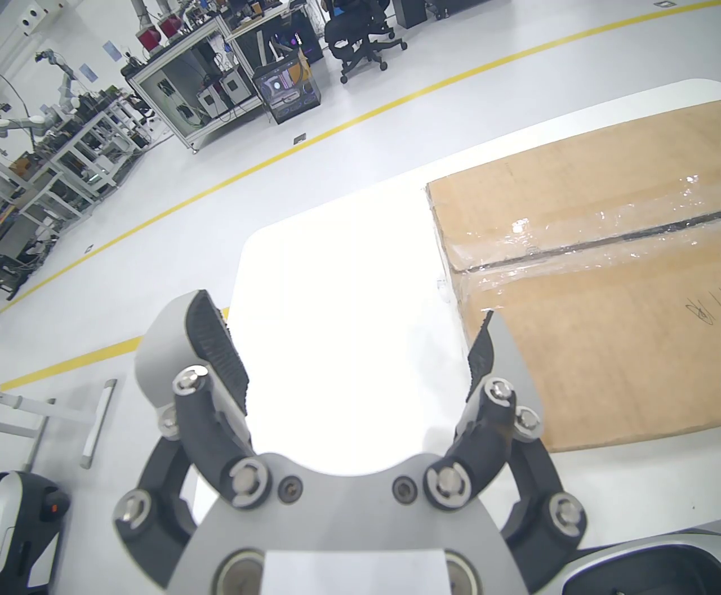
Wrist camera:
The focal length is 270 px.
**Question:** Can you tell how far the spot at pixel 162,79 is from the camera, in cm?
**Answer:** 255 centimetres.

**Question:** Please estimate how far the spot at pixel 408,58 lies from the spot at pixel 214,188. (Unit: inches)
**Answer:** 81 inches.

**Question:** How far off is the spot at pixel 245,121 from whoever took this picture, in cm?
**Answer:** 295 centimetres.

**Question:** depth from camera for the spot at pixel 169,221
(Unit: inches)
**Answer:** 93 inches.

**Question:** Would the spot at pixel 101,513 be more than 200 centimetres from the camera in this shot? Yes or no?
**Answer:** No.

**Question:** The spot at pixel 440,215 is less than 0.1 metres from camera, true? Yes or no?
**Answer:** No.

